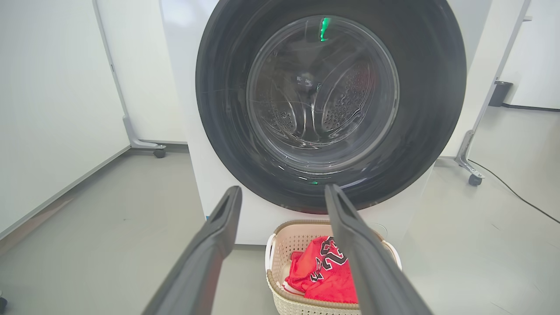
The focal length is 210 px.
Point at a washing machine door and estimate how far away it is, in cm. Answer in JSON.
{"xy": [219, 109], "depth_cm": 43.5}
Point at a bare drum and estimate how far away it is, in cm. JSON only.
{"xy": [321, 96], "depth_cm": 45.9}
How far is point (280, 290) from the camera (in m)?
0.411
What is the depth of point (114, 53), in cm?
90.2
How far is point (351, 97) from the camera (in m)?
0.449
